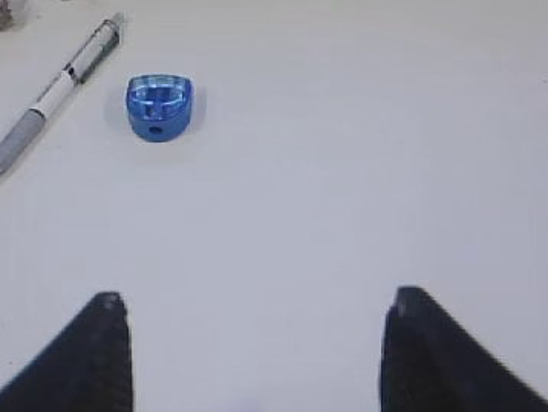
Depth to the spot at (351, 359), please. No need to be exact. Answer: 35 cm.
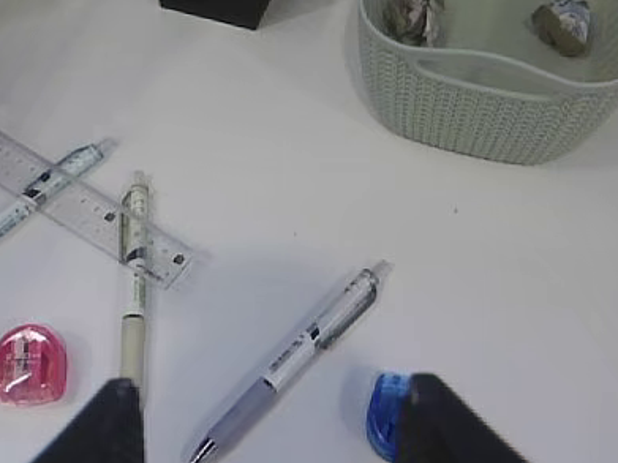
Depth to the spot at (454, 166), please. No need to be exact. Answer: 47 cm.
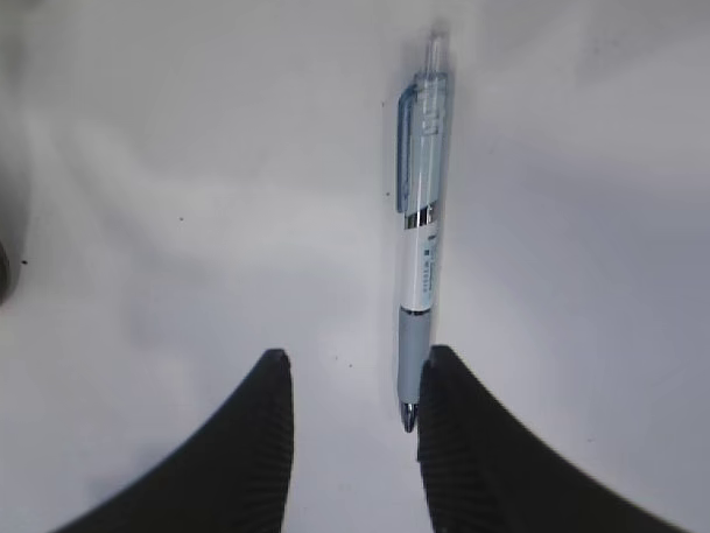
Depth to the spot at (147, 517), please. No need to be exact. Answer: 6 cm.
